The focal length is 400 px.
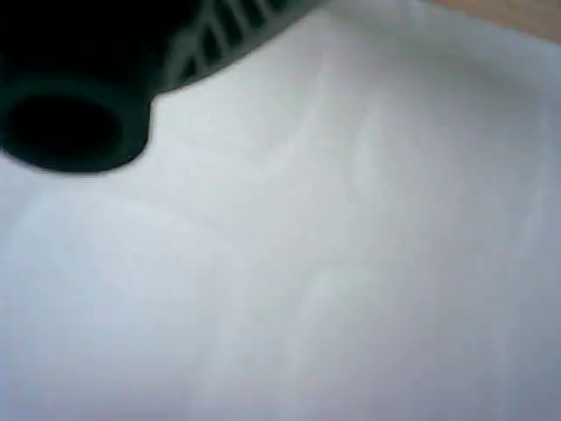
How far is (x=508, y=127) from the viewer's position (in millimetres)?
209

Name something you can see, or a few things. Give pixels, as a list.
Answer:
- black sleeve (75, 126)
